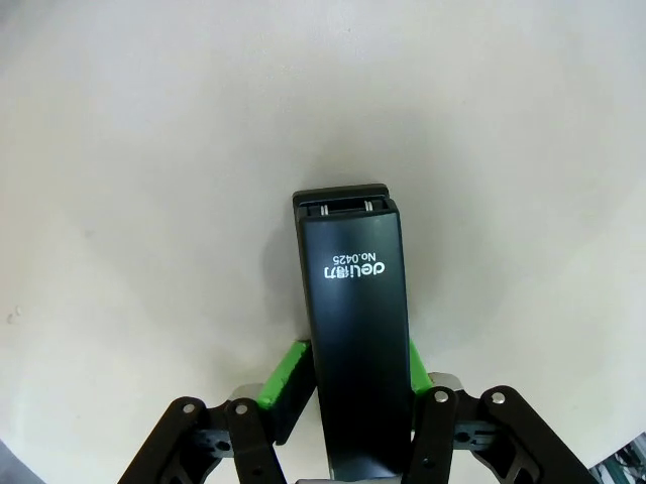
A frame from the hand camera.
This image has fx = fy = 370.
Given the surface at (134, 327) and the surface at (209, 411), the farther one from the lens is the surface at (134, 327).
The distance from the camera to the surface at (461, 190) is 127 mm.
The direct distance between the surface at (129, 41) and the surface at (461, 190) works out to 134 mm.
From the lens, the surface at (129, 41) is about 104 mm away.
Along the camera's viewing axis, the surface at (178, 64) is 109 mm out.
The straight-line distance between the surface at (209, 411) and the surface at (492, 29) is 161 mm.
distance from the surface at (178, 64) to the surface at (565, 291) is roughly 187 mm
